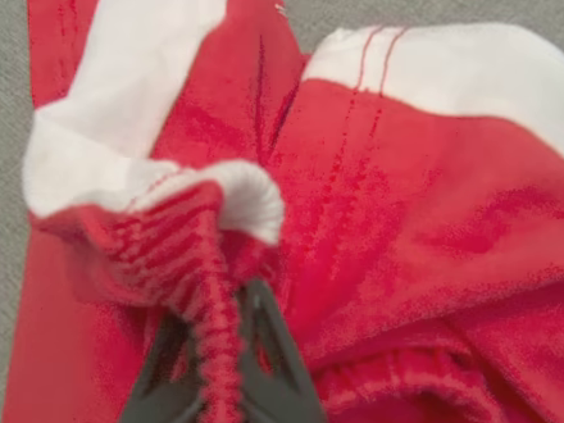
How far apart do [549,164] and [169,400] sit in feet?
0.268

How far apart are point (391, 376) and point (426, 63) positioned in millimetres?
69

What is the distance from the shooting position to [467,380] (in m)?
0.102

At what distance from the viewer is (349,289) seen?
106 millimetres

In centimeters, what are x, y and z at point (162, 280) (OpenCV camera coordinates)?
(-1.6, 1.0, 8.5)

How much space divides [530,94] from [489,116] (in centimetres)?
1.2

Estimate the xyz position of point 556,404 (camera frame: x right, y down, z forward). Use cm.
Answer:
(4.3, 3.1, 10.5)

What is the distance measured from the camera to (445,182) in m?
0.118

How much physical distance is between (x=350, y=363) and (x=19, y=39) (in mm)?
193

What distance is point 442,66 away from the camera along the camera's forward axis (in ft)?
0.454

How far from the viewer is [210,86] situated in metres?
0.121

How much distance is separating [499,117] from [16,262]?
13.8 centimetres

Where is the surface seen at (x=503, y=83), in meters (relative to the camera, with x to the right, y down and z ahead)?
(0.044, -0.025, 0.136)

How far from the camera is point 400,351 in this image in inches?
4.02

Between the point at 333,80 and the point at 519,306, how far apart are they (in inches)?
2.30

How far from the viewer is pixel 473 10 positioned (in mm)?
222

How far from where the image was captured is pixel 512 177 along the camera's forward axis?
4.61 inches

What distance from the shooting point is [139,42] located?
12.6 cm
